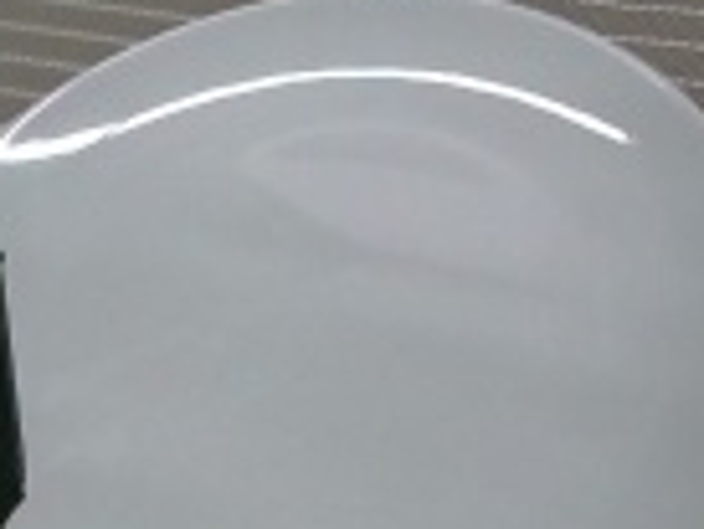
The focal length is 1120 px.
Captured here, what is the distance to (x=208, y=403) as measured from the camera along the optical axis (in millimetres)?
242

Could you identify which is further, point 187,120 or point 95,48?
point 95,48

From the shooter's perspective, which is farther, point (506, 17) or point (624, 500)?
point (506, 17)

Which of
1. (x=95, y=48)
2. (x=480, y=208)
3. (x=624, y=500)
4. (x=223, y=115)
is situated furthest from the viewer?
(x=95, y=48)

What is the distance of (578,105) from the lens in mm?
255

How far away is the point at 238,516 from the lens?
22.5 cm

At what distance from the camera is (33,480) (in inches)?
9.43

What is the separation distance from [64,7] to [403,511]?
0.202m

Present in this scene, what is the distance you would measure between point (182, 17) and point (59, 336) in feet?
0.368

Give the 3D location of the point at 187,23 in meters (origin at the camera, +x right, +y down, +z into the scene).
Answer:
(-0.043, -0.064, 0.294)

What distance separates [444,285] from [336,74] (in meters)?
0.069

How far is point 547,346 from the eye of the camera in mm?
230

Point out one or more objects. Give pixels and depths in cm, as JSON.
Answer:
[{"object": "plate", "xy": [357, 392], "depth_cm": 23.5}]

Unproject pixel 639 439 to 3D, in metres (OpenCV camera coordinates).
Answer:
(0.055, 0.033, 0.211)

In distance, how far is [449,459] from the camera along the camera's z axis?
0.727ft

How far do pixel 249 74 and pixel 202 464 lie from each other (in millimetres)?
105

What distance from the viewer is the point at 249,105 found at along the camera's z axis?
0.285 m

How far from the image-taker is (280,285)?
0.838ft
